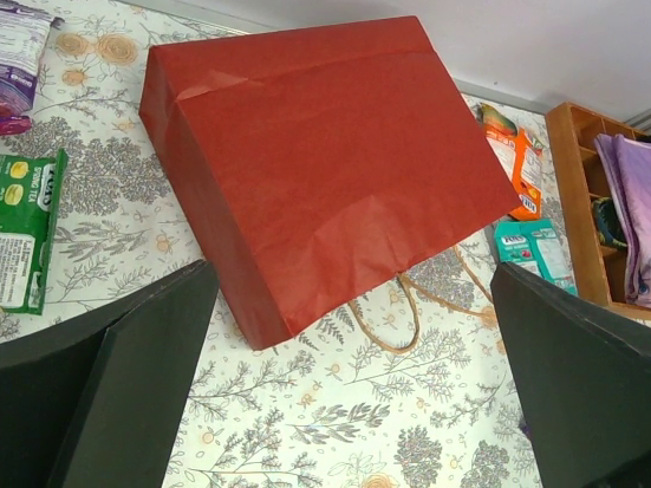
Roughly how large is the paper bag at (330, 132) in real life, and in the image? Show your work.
Physical span ≈ 32.5 cm
Edge pixels: (185, 212), (444, 71)
Apparent span = √((444 − 185)² + (212 − 71)²) = 295 px
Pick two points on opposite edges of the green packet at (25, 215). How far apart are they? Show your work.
Physical span ≈ 13.0 cm
Edge pixels: (25, 157), (25, 312)
Apparent span = 312 − 157 = 155 px
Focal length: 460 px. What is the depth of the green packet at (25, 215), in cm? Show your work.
Distance = focal length × physical span / apparent span = 460 × 13.0 / 155 = 38.6 cm
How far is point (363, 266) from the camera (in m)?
0.393
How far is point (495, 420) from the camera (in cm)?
53.7
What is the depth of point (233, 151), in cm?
37.4
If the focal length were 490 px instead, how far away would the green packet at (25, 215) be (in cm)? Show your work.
Distance = focal length × physical span / apparent span = 490 × 13.0 / 155 = 41.1 cm
